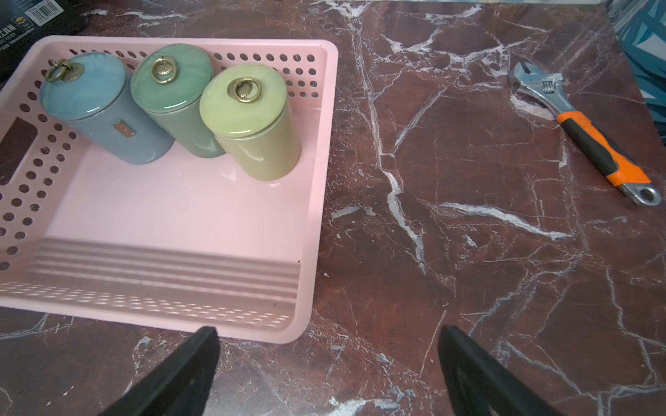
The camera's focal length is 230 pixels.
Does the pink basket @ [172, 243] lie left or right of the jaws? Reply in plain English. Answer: In this image, the pink basket @ [172, 243] sits on the gripper's left.
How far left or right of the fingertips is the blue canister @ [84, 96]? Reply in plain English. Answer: The lateral offset of the blue canister @ [84, 96] from the gripper fingertips is 229 millimeters left.
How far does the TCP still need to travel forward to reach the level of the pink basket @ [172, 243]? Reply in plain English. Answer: The approach-axis offset between the TCP and the pink basket @ [172, 243] is 151 millimeters.
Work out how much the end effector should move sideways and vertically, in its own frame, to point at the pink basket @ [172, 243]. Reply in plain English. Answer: Aligning the claw with the pink basket @ [172, 243] in the gripper's frame takes 174 millimeters left and 64 millimeters down.
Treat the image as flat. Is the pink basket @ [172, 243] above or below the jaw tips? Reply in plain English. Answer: The pink basket @ [172, 243] appears above the jaw tips in the image.
